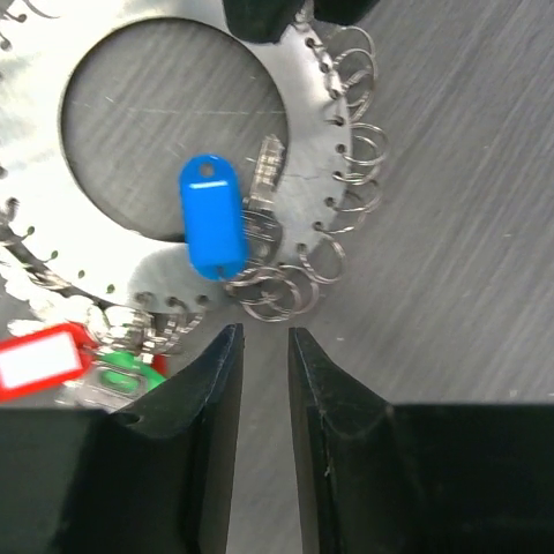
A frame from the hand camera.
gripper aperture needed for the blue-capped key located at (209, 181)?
Best guess: 2.2 cm.
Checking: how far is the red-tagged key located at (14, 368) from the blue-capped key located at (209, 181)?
Looks like 10.1 cm.
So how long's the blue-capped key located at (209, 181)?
Around 4.8 cm long.
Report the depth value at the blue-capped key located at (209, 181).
17.2 cm from the camera.
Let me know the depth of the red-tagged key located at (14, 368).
16.7 cm or so.
